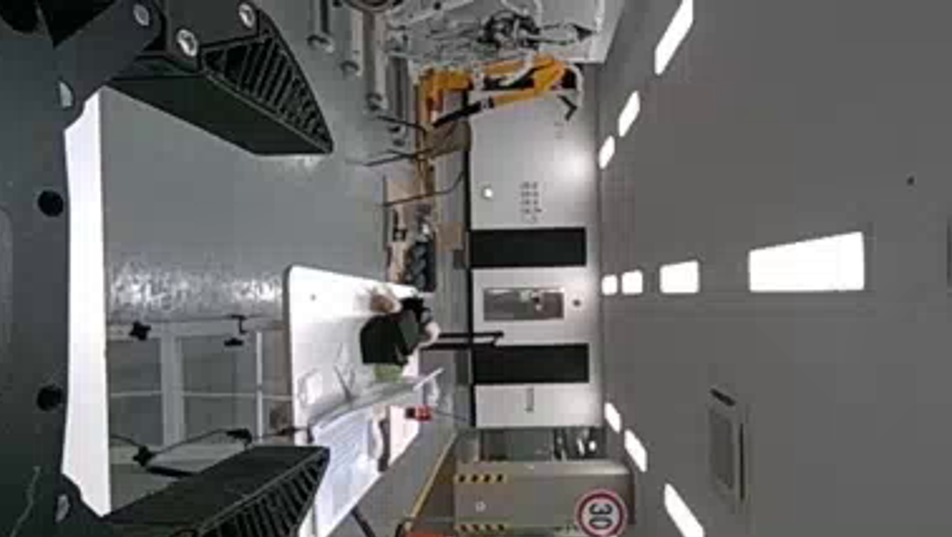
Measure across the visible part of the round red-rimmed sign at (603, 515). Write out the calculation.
Real span ≈ 47.3 cm
Edge pixels: (575, 515), (625, 515)
Span in the image = 625 - 575 = 50 px
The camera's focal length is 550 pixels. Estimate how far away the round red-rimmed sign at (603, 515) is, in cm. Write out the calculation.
Depth = focal length × real span / span in the image = 550 × 47.3 / 50 = 520.3 cm
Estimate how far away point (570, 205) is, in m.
8.13
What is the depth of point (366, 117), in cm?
410.1
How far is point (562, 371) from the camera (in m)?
8.30
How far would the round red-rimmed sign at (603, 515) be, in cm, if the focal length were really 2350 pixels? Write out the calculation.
Depth = focal length × real span / span in the image = 2350 × 47.3 / 50 = 2223.1 cm
